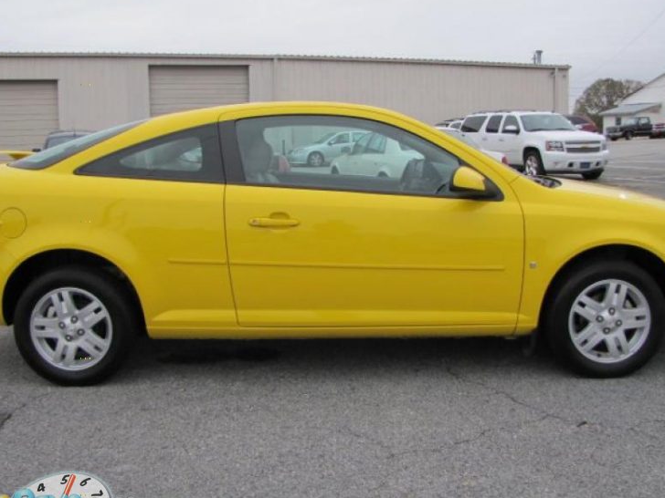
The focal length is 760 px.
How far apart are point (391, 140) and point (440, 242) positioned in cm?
66

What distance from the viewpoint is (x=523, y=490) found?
3.08 m

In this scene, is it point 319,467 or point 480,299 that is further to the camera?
point 480,299

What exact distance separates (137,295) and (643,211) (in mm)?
2929

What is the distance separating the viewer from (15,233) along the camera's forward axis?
4.13 meters

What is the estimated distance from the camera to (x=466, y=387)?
168 inches

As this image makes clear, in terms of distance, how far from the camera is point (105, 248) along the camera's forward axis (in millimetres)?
4089

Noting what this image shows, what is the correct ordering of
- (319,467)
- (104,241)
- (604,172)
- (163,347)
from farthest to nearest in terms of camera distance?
(604,172) > (163,347) > (104,241) > (319,467)

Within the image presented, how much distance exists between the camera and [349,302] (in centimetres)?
416

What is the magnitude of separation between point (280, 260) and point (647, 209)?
7.00ft

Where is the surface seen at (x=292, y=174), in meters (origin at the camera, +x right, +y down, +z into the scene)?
(-0.22, -0.42, 4.21)

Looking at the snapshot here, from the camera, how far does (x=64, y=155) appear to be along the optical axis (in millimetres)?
4296

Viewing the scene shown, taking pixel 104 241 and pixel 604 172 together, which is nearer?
pixel 104 241

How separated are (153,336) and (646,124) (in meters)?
56.8

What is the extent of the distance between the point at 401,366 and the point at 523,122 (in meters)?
15.3

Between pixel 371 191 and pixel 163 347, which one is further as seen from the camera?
pixel 163 347

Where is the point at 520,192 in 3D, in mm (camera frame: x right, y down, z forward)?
(1056, -316, 4238)

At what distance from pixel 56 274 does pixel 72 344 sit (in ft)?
1.31

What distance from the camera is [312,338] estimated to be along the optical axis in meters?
4.77

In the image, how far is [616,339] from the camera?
14.1 ft

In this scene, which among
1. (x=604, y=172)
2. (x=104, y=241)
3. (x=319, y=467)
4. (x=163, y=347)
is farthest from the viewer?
(x=604, y=172)

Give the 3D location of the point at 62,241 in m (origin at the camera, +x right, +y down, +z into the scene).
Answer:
(-1.46, -0.04, 4.09)

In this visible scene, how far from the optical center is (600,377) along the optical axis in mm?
4317
